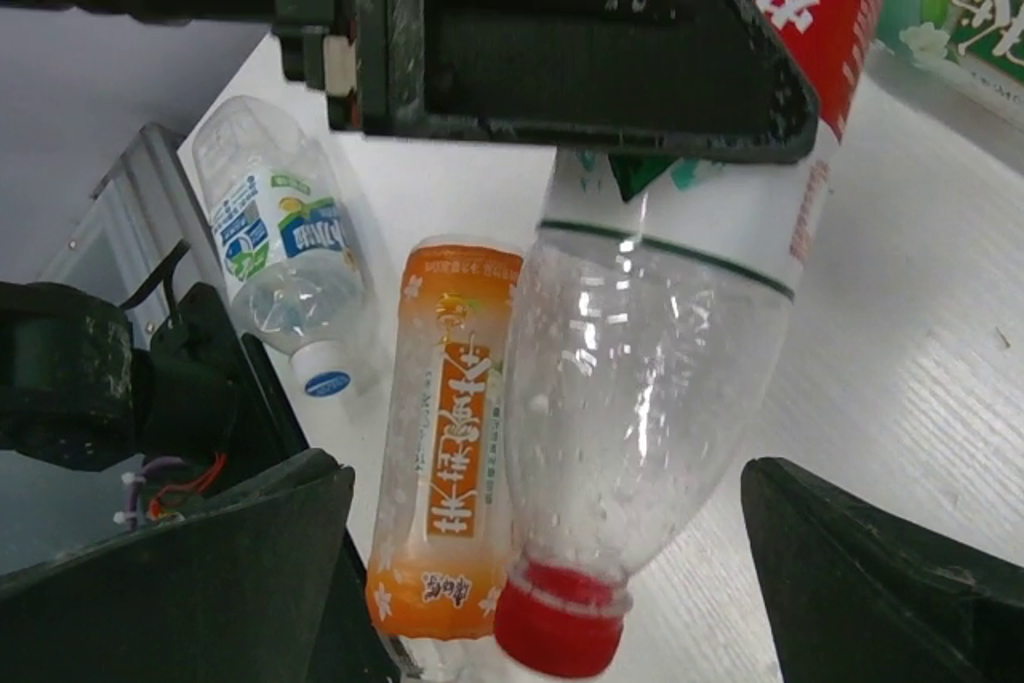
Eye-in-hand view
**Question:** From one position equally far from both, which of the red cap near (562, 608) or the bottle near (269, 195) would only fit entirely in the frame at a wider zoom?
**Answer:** the bottle

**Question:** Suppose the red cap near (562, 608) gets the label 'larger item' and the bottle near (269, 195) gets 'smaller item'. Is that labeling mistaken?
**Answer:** yes

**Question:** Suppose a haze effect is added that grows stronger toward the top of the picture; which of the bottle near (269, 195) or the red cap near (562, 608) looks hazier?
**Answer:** the bottle

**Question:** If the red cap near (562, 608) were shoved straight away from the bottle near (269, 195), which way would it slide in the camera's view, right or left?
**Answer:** right

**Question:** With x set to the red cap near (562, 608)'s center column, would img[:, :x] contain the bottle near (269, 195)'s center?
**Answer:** yes

